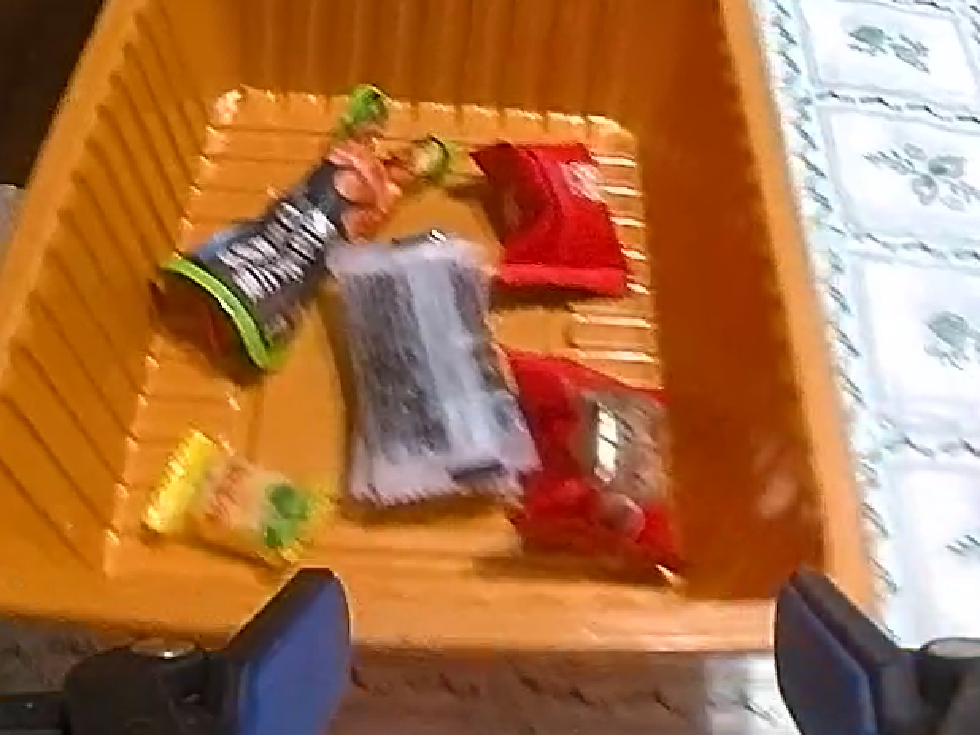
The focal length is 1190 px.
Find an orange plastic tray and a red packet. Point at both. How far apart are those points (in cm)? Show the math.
Orange plastic tray: pixel (239, 29), depth ≈ 41.2 cm
Red packet: pixel (556, 229), depth ≈ 37.1 cm
Difference in the image plane ≈ 13.9 cm
Depth difference = 41.2 - 37.1 = 4.1 cm
Straight-line distance = sqrt(difference in the image plane^2 + depth difference^2) = sqrt(13.9^2 + 4.1^2) = 14.5 cm
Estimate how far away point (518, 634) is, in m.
0.23
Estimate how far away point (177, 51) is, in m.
0.38
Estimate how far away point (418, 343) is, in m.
0.33
